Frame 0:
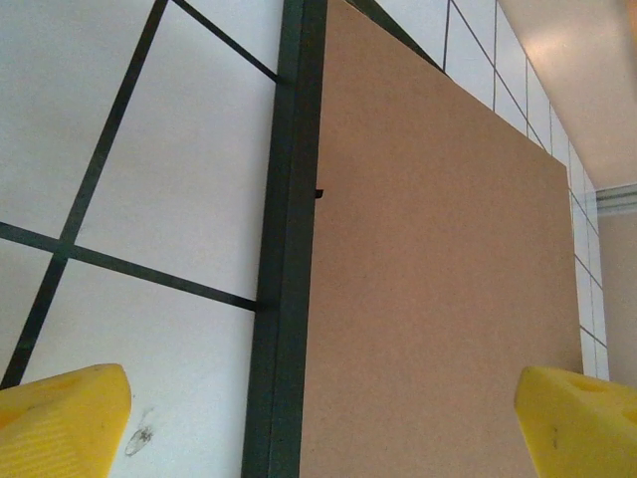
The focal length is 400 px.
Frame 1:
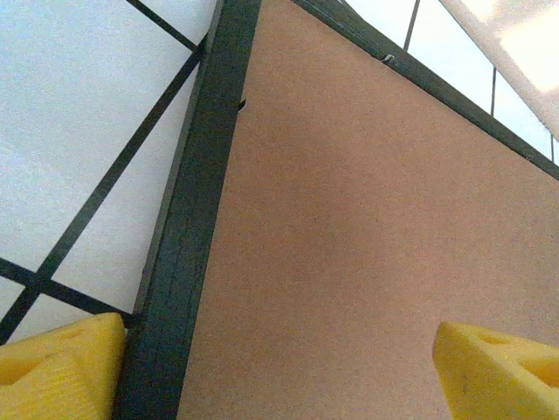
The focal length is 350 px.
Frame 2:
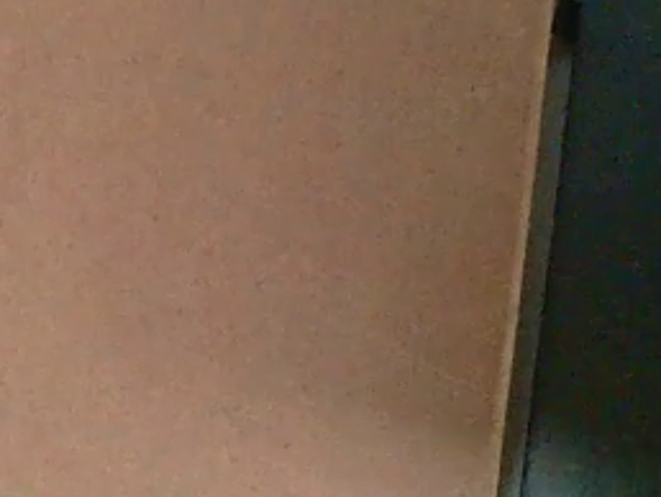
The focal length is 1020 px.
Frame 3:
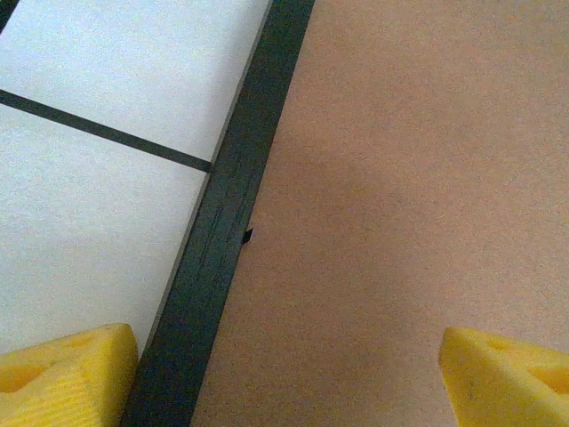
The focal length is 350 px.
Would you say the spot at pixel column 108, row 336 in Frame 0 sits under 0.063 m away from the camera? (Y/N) N.
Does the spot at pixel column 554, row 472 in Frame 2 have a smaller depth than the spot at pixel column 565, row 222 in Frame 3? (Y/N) Y.
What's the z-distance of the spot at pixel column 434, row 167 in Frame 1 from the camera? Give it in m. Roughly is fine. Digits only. 0.20
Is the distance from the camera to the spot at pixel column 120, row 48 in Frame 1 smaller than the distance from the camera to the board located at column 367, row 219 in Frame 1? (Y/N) Y.
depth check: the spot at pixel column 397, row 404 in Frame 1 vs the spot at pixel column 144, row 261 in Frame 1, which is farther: spot at pixel column 397, row 404 in Frame 1
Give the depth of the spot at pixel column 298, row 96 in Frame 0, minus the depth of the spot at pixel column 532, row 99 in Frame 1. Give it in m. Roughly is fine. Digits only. -0.14
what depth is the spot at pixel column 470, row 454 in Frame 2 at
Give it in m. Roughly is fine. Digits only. 0.12
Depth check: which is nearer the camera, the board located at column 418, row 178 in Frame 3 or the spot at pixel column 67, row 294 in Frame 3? spot at pixel column 67, row 294 in Frame 3
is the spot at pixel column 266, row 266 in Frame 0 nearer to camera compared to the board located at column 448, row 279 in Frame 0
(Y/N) Y.
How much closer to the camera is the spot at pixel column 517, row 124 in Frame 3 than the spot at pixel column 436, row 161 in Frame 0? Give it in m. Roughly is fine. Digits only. 0.04
